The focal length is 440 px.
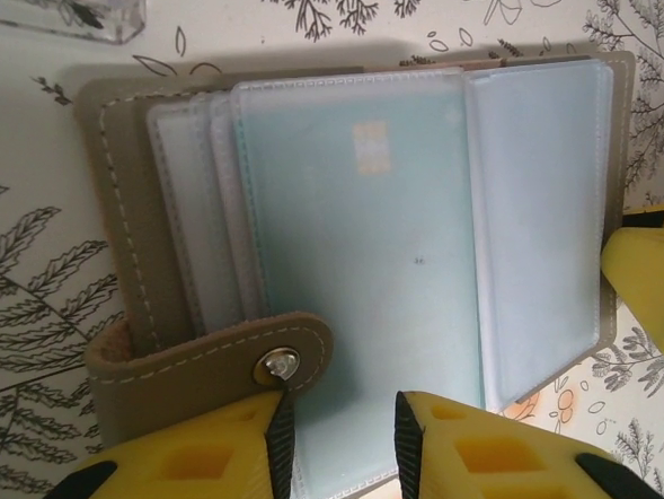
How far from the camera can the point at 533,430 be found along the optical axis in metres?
0.069

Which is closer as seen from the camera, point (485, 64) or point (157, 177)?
point (157, 177)

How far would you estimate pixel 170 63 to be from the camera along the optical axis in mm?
82

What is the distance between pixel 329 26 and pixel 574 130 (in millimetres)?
81

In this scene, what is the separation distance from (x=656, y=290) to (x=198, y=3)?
14.2 centimetres

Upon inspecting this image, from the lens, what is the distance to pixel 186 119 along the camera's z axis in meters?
0.076

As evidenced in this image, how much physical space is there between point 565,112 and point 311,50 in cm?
7.9

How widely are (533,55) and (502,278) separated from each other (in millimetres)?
68

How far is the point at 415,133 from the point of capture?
3.86 inches

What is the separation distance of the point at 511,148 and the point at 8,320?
117 millimetres

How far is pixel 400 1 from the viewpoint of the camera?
106 millimetres

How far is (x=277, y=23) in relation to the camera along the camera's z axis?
0.092 meters

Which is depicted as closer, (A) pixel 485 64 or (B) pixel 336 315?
(B) pixel 336 315

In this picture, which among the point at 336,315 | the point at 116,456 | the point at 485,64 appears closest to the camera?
the point at 116,456

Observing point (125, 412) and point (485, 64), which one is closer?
point (125, 412)

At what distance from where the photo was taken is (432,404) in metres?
0.081

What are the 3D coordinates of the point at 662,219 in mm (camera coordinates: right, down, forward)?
(112, -10, 146)

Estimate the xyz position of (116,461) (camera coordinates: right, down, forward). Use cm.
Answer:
(-3.1, 3.1, 6.4)

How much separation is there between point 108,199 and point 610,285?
16.0 cm

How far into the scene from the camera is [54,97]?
0.243ft

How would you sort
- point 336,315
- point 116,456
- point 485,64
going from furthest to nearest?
1. point 485,64
2. point 336,315
3. point 116,456

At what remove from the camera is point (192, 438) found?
0.070 meters

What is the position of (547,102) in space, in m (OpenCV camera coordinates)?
(0.060, -0.041, 0.122)
